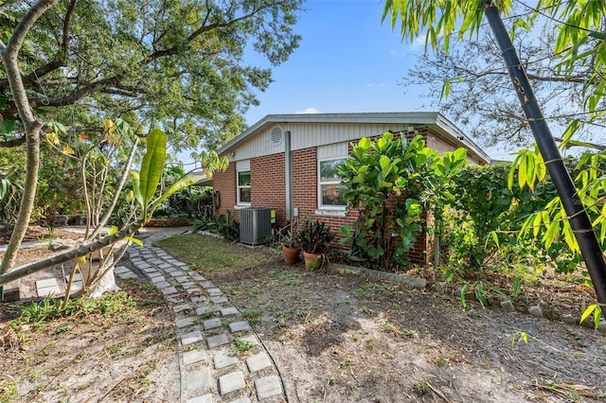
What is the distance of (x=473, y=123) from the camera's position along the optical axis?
6547 mm

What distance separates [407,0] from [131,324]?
3.91 m

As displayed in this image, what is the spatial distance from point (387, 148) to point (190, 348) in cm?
387

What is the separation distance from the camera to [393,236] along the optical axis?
15.9 feet

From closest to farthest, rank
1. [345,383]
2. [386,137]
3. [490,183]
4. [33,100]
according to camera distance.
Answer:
[345,383]
[490,183]
[386,137]
[33,100]

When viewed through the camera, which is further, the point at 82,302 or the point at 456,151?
the point at 456,151

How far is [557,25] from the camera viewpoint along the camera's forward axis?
1.05 m

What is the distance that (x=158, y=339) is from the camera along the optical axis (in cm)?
268

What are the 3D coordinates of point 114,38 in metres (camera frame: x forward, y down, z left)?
(6.35, -3.98, 4.60)

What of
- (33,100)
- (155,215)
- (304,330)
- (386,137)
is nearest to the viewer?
(304,330)

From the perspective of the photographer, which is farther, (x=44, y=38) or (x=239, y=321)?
(x=44, y=38)

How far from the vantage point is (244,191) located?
924 centimetres

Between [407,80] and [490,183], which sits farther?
[490,183]

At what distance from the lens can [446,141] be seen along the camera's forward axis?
5.99m

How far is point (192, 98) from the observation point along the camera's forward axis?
29.4ft

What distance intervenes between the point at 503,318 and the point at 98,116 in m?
13.4

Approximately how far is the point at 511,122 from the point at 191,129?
32.5 feet

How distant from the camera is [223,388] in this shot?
2004mm

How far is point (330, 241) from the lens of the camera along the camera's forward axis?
5.58 metres

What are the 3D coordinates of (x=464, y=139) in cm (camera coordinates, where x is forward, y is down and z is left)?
(611, -145, -378)

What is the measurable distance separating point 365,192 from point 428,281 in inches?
67.9

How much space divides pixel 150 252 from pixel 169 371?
5.30 metres

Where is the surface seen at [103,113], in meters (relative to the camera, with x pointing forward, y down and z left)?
(9.28, -3.12, 7.09)
